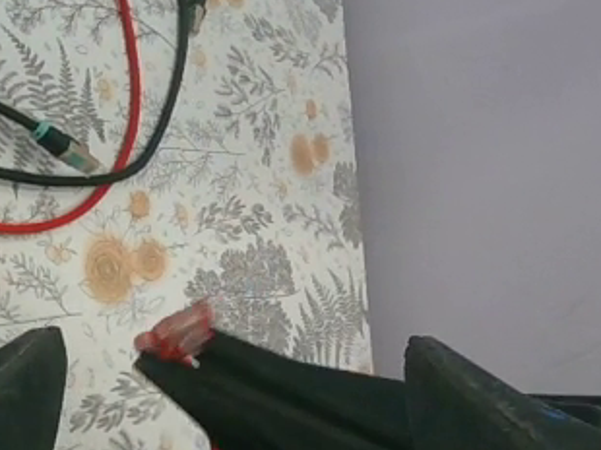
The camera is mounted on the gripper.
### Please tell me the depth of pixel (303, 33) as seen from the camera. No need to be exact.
76 cm.

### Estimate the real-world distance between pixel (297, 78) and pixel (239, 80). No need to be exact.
10 cm.

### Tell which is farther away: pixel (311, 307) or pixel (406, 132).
Pixel (406, 132).

